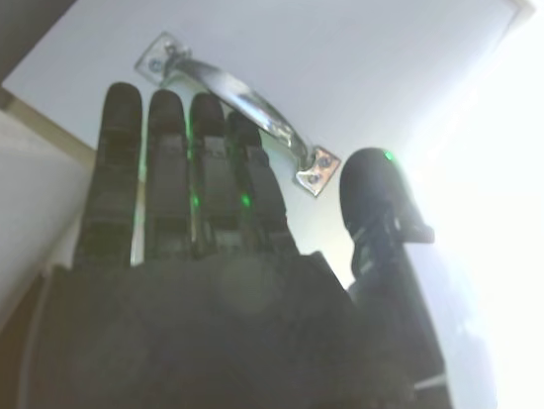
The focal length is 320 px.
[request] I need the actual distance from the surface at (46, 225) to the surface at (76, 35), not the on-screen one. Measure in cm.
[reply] 22.8
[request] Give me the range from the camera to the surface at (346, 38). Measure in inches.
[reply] 8.7
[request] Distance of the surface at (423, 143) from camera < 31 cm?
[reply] yep
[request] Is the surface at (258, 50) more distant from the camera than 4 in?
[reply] yep
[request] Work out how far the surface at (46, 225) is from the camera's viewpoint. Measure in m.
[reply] 0.351
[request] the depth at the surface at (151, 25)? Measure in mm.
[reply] 214
